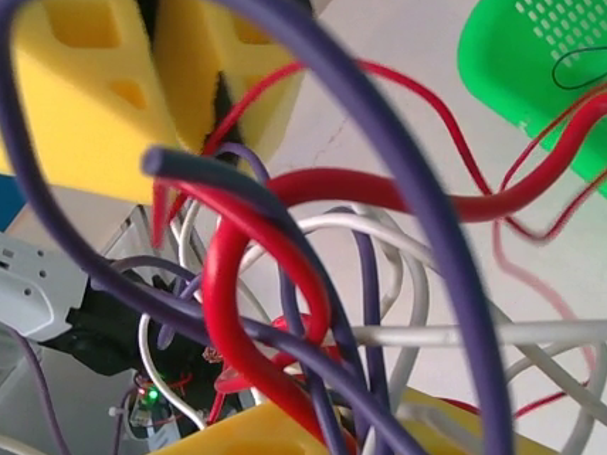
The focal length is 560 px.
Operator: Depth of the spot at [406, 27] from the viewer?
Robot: 57.8 cm
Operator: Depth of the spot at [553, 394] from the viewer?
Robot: 32.1 cm
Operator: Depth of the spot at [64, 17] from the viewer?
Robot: 9.6 cm
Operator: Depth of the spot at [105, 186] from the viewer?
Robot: 10.3 cm
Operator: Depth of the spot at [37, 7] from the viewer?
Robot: 9.2 cm
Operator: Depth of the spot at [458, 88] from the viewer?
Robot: 48.6 cm
